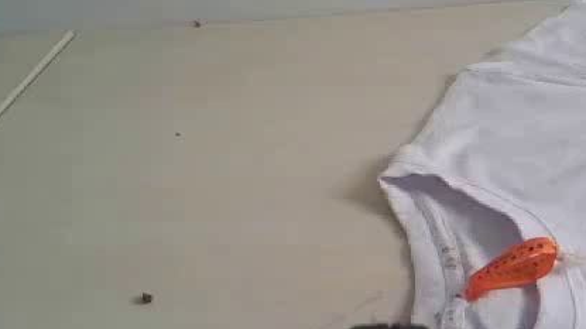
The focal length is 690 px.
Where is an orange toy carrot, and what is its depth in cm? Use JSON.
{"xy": [513, 266], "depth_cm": 34.4}
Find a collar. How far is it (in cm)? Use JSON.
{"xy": [438, 250], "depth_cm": 38.5}
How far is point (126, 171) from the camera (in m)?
0.48
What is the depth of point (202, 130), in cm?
51.7
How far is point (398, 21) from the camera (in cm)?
64.8
